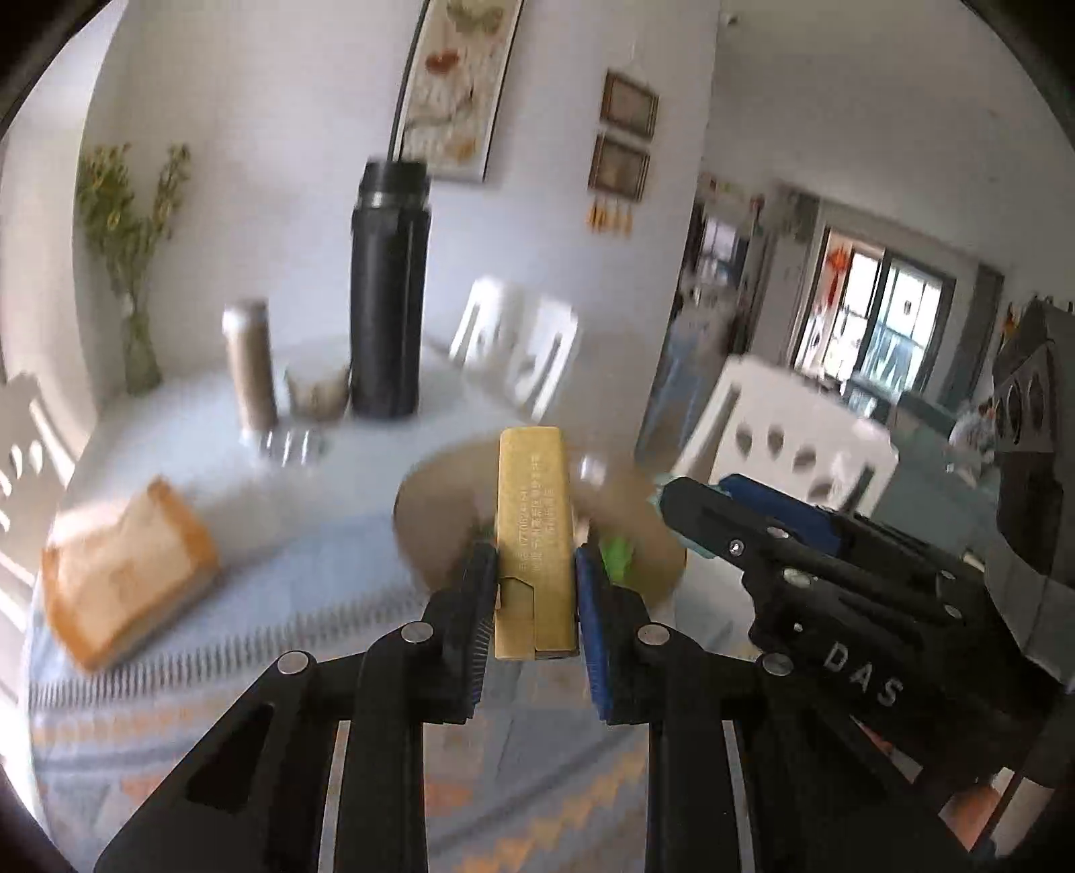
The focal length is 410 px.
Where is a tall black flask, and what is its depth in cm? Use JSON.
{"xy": [390, 222], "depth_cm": 45.0}
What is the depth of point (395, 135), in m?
0.708
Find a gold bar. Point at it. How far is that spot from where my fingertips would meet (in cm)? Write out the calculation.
Where the fingertips would meet: at (532, 556), depth: about 13.1 cm
Gold bar: at (535, 608), depth: about 10.9 cm
Forward = object depth - fingertip depth = 10.9 - 13.1 = -2.2 cm
Right of the fingertips: about 0.1 cm
Down from the fingertips: about 0.9 cm
Straight-line distance = sqrt(forward^2 + right^2 + down^2) = sqrt((-2.2)^2 + 0.1^2 + 0.9^2) = 2.4 cm
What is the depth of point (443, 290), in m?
1.026
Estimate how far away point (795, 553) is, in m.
0.089
